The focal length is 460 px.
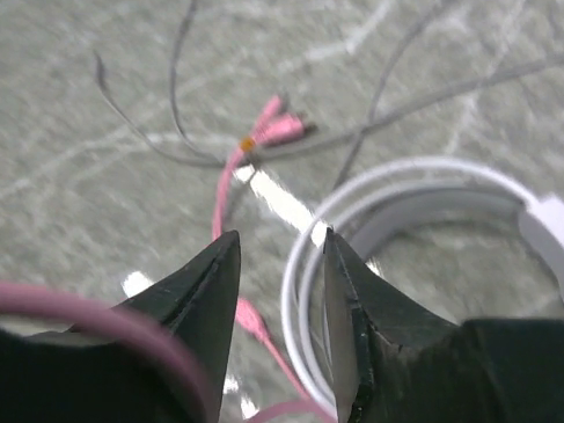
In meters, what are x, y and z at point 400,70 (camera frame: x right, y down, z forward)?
(0.098, -0.117, 0.368)

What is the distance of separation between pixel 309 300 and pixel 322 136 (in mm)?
131

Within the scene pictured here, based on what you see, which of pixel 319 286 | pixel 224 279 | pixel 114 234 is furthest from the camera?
pixel 114 234

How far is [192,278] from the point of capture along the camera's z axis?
10.4cm

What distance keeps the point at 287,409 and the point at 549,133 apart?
27.0cm

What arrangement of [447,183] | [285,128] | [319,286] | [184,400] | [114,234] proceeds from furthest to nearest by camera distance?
[114,234]
[285,128]
[319,286]
[447,183]
[184,400]

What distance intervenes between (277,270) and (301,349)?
0.061 meters

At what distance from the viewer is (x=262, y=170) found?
0.370 m

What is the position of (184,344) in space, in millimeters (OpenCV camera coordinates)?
(-18, 24, 86)

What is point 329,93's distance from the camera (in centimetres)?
37.8

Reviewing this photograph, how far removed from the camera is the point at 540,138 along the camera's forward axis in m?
0.324

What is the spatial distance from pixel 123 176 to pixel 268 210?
0.452ft

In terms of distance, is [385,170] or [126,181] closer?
[385,170]

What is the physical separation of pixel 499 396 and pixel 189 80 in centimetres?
42.0

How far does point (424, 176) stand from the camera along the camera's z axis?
1.100 feet

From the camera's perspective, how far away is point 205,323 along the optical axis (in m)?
0.104

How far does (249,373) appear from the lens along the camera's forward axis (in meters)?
0.323

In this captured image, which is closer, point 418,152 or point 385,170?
point 385,170

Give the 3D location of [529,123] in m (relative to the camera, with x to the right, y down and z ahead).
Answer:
(0.185, -0.066, 0.330)

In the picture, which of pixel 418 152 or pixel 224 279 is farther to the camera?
pixel 418 152

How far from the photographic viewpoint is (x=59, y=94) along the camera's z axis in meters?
0.450

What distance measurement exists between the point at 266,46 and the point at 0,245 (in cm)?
29.6

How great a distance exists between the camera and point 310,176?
1.174 feet
